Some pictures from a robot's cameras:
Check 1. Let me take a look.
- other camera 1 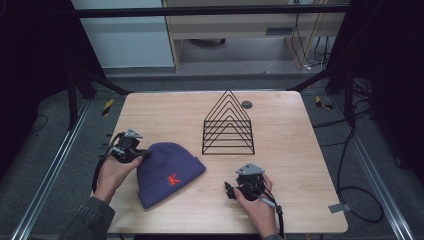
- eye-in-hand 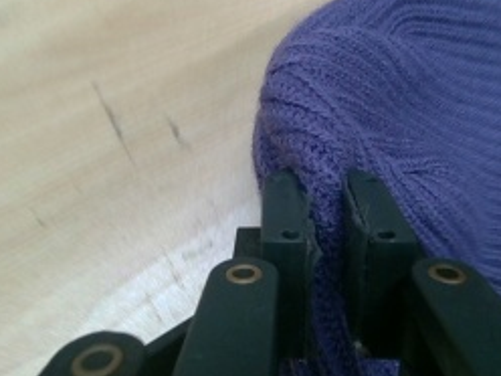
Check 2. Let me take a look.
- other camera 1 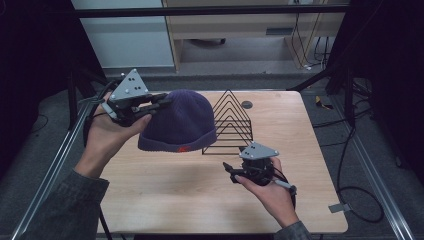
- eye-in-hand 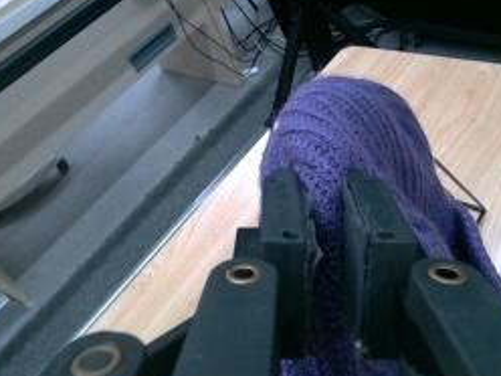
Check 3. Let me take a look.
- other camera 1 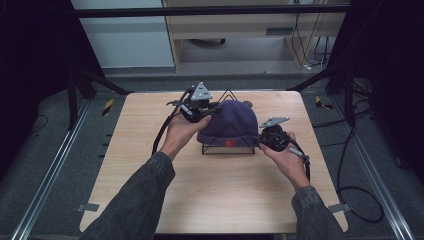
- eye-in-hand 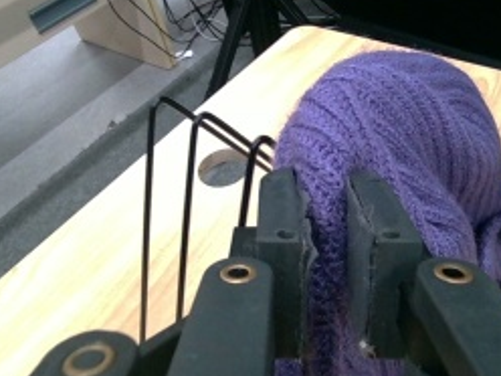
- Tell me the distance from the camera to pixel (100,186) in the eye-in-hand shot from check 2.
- ~172.5 cm
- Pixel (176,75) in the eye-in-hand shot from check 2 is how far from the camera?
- ~207.9 cm
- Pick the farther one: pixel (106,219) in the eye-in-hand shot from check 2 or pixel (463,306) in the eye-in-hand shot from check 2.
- Pixel (106,219) in the eye-in-hand shot from check 2
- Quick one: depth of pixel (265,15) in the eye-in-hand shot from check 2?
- ~216.4 cm
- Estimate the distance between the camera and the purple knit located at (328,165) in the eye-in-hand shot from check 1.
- ~10.5 cm
